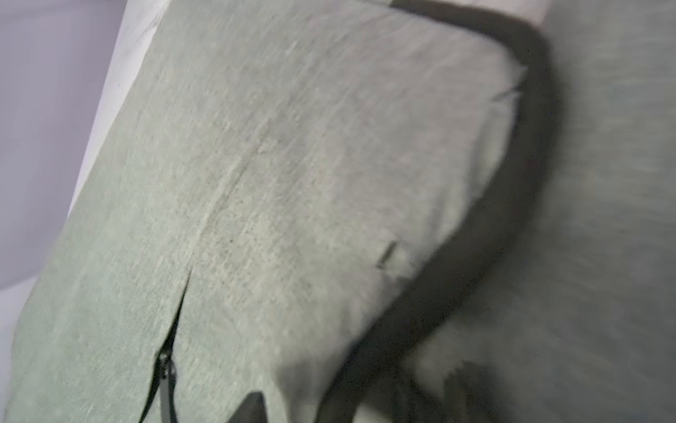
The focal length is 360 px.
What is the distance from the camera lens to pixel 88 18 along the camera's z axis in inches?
18.75

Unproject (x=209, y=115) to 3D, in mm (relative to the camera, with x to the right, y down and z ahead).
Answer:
(-62, -43, 175)

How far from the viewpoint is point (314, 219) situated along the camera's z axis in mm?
116

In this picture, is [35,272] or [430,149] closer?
[430,149]

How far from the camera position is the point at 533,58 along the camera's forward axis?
0.09m

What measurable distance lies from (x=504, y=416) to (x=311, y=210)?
75 mm

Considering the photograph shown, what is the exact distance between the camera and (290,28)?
14.9 centimetres

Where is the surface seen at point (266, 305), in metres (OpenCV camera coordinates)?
(-0.024, 0.030, 0.124)

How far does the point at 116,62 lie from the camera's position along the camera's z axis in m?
0.48

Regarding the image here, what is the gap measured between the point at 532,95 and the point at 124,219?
0.725 ft

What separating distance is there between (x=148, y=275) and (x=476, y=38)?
175mm

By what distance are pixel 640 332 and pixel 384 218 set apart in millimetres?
62

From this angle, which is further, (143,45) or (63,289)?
(143,45)

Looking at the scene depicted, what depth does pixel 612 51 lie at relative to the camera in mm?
81

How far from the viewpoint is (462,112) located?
0.09 meters

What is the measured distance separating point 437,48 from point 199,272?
0.12 m

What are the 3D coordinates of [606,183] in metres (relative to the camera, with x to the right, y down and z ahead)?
(0.062, -0.006, 0.079)

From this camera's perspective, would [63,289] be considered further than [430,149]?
Yes

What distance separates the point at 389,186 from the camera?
0.10 metres

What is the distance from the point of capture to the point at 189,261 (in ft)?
0.53

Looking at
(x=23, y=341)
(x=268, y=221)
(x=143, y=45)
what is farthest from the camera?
(x=143, y=45)

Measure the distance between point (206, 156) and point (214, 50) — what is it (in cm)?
5.9

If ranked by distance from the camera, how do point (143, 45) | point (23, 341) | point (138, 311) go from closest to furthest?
point (138, 311)
point (23, 341)
point (143, 45)
